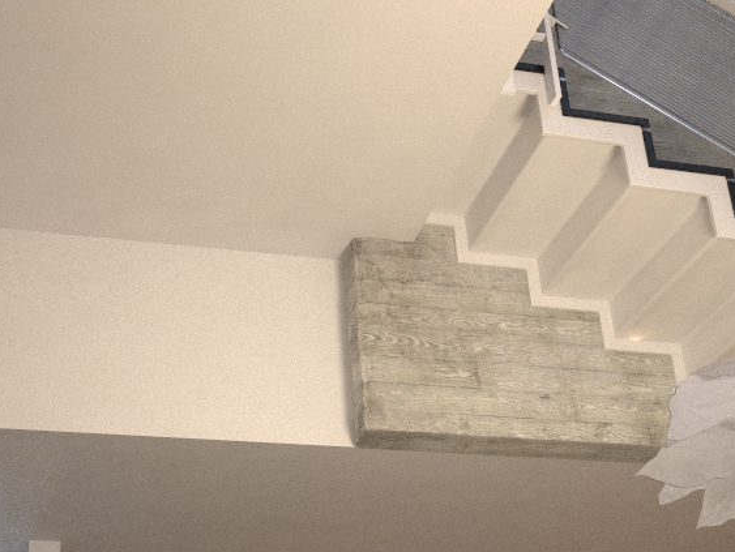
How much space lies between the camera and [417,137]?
161 inches

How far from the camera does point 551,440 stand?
4362mm

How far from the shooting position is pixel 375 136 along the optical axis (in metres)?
4.06

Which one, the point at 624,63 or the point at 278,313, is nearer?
the point at 624,63

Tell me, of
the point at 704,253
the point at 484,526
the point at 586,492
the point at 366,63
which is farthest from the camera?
the point at 484,526

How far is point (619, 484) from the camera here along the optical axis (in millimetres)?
4850

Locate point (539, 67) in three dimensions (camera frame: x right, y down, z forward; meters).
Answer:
(0.59, -0.70, 4.10)

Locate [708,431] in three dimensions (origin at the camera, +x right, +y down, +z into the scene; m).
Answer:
(0.53, 0.24, 1.79)

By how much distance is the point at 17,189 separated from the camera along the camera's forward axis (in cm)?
418

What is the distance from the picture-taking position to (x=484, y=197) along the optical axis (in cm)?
456

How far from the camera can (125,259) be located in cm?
446

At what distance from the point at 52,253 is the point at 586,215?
2.00m

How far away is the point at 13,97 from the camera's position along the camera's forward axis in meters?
3.76

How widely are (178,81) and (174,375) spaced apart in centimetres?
111

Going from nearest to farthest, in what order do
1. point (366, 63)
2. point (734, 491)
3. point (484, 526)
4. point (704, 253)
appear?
point (734, 491)
point (366, 63)
point (704, 253)
point (484, 526)

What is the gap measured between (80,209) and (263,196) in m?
0.68

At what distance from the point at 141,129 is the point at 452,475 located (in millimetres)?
1834

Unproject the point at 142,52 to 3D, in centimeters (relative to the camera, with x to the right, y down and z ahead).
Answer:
(-69, -68, 363)

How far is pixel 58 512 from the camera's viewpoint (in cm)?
473

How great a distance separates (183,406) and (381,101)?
1303 millimetres

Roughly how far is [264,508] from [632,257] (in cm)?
182

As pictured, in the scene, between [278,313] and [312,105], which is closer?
[312,105]

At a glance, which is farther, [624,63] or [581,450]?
[581,450]
